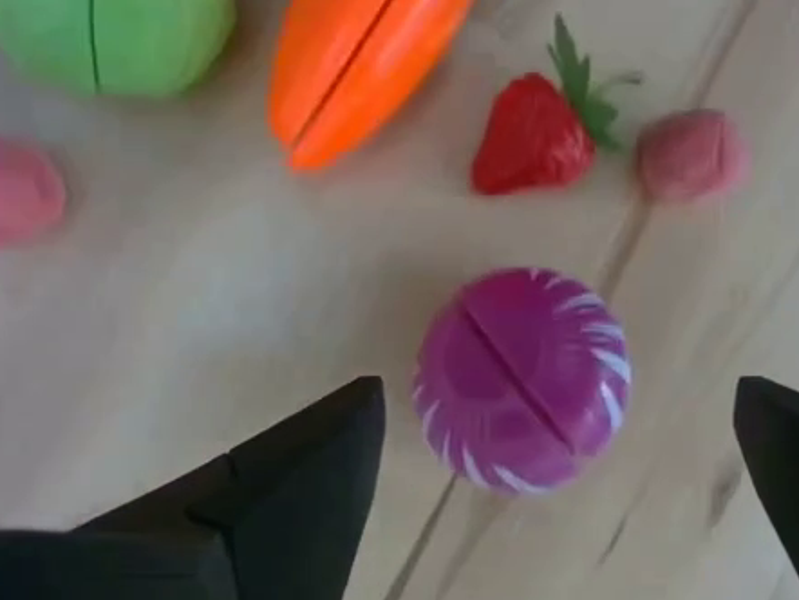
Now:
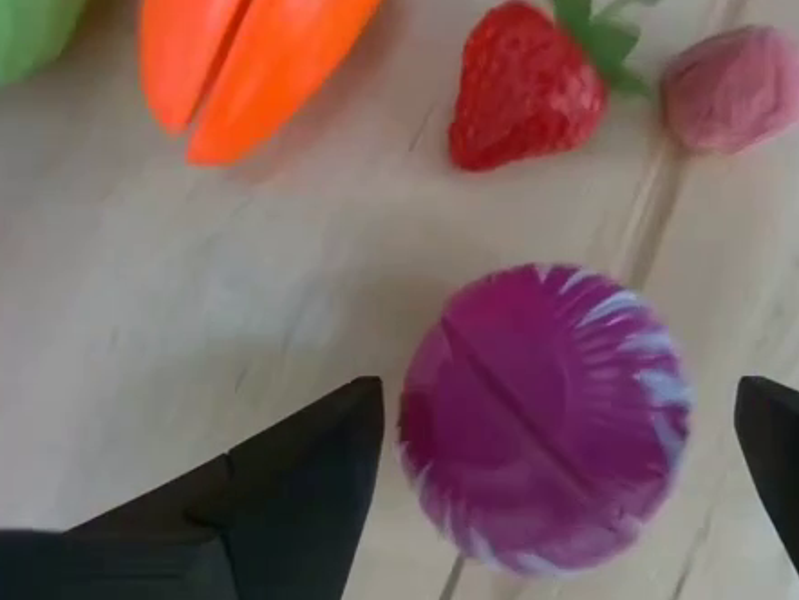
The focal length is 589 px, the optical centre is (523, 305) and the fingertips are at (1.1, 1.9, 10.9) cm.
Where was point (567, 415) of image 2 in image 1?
[541, 375]
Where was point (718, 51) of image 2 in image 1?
[678, 127]
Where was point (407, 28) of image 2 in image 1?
[451, 84]
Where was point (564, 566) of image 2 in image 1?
[530, 483]
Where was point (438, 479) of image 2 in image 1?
[442, 415]
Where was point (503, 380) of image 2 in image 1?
[499, 347]
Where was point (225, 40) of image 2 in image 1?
[337, 78]
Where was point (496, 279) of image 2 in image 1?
[499, 275]
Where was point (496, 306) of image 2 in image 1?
[497, 293]
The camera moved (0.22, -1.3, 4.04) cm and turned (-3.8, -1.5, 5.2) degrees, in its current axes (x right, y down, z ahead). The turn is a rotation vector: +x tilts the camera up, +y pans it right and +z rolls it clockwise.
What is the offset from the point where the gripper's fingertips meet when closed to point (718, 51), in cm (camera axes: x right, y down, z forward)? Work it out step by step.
In image 1: (678, 127)
Lens distortion: small
Corrected for the turn = (678, 127) rotated by (3.8, 1.5, -5.2) degrees = (679, 67)
Disparity in x = 679 − 718 = -39 px
Pixels from centre = 679 − 523 = 156 px
Depth = (focal length × move right − pixels from centre × move ahead) ÷ disparity = (589 × 0.22 − 156 × 4.04) ÷ (-39) = (129.58 − 630.24) ÷ (-39) = -500.66 ÷ (-39) = 12.8 cm
Right of the camera = (x − centre x) × depth ÷ focal length = (718 − 523) × 12.8 ÷ 589 = 4.2 cm
Down from the camera = (y − centre y) × depth ÷ focal length = (51 − 305) × 12.8 ÷ 589 = -5.5 cm
From the fingertips = (right, down, depth) − fingertips = (4.2, -5.5, 12.8) − (1.1, 1.9, 10.9) = (3.1, -7.4, 1.9) cm
Between the fingers? no
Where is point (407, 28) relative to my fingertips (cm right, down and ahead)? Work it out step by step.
In image 1: (451, 84)
Lens distortion: small
Corrected for the turn = (451, 84) rotated by (3.8, 1.5, -5.2) degrees = (443, 46)
Disparity in x = 443 − 407 = 36 px
Pixels from centre = 443 − 523 = -80 px
Depth = (focal length × move right − pixels from centre × move ahead) ÷ disparity = (589 × 0.22 − (-80) × 4.04) ÷ 36 = (129.58 − (-323.2)) ÷ 36 = 452.78 ÷ 36 = 12.6 cm
Right of the camera = (x − centre x) × depth ÷ focal length = (407 − 523) × 12.6 ÷ 589 = -2.5 cm
Down from the camera = (y − centre y) × depth ÷ focal length = (28 − 305) × 12.6 ÷ 589 = -5.9 cm
From the fingertips = (right, down, depth) − fingertips = (-2.5, -5.9, 12.6) − (1.1, 1.9, 10.9) = (-3.6, -7.8, 1.7) cm
Between the fingers? no
